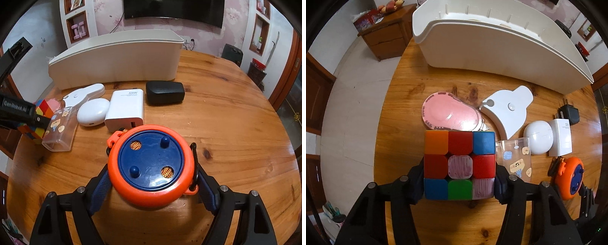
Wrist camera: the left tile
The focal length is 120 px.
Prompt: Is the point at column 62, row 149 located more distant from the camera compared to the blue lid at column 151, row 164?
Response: Yes.

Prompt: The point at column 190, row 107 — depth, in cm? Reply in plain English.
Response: The depth of the point at column 190, row 107 is 17.2 cm.

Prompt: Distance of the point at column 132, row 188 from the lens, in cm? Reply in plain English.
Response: The distance from the camera to the point at column 132, row 188 is 7.1 cm.

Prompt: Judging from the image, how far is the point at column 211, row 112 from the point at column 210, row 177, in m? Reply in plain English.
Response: A string stretched from the point at column 211, row 112 to the point at column 210, row 177 would measure 0.116 m.

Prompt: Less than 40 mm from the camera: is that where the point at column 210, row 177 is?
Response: No.

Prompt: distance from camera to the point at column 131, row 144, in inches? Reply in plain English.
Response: The distance between the lens and the point at column 131, row 144 is 3.7 in.

